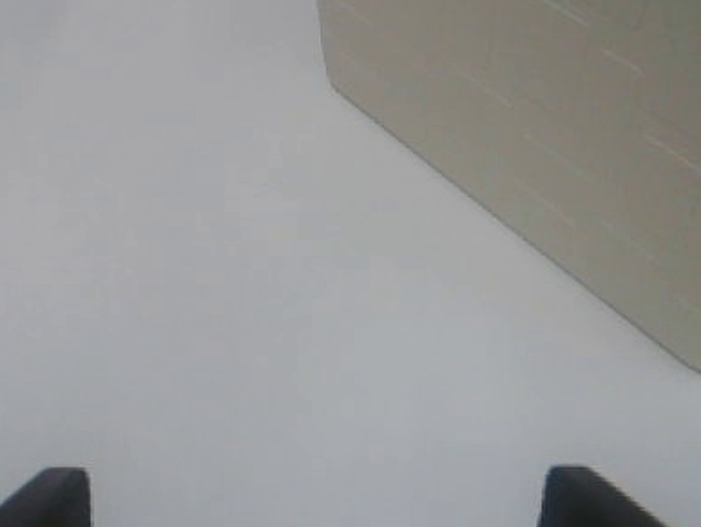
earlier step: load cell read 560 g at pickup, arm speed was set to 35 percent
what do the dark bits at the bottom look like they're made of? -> they look like dark plastic or rubber, though they're too blurry to be sure.
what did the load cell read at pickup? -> 560 g
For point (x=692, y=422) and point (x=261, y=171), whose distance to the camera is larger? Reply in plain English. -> Of point (x=692, y=422) and point (x=261, y=171), the more distant from the viewpoint is point (x=261, y=171).
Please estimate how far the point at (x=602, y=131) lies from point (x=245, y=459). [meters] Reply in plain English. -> From the point at (x=602, y=131) to point (x=245, y=459) it is 0.204 m.
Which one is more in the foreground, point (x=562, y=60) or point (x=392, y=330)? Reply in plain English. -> Between point (x=562, y=60) and point (x=392, y=330), the one that comes first in depth is point (x=562, y=60).
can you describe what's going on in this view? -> it's mostly a plain pale grey surface, with a beige thing marked by faint brick-like lines coming in at the top right. two dark gripper tips poke in at the bottom corners, and there's nothing between them.
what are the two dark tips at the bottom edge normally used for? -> gripping and holding things
